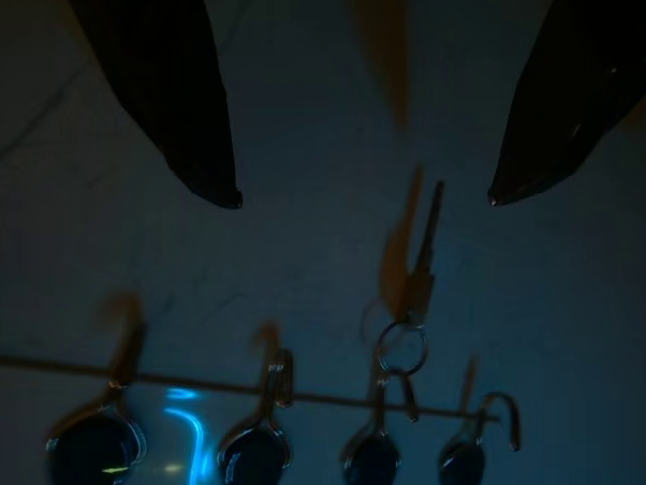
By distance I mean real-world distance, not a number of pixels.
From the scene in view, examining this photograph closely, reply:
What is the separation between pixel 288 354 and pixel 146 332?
46mm

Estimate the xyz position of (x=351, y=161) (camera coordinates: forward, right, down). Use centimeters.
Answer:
(14.6, 1.0, -2.7)

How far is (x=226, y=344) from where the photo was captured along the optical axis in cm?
13.7

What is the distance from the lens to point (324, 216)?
14.6cm

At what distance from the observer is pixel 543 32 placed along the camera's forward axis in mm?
89

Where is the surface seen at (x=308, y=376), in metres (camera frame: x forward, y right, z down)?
(0.149, -0.005, 0.047)

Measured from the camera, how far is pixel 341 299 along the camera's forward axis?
152mm

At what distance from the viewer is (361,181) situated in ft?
0.49

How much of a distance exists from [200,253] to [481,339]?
0.12m

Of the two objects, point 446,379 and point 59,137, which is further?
point 446,379

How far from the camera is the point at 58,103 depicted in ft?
0.36

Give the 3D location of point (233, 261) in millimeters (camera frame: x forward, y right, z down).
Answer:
(136, -29, 6)

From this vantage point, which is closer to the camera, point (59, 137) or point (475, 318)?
point (59, 137)

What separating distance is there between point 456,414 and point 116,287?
0.469ft

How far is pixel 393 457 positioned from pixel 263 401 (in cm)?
6.1

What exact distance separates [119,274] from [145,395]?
37mm

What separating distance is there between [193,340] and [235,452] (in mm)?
40

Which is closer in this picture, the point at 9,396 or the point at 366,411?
the point at 9,396

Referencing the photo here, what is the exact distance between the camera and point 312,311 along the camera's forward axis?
149 millimetres

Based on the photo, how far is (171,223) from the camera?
127 mm

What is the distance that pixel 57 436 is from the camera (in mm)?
116
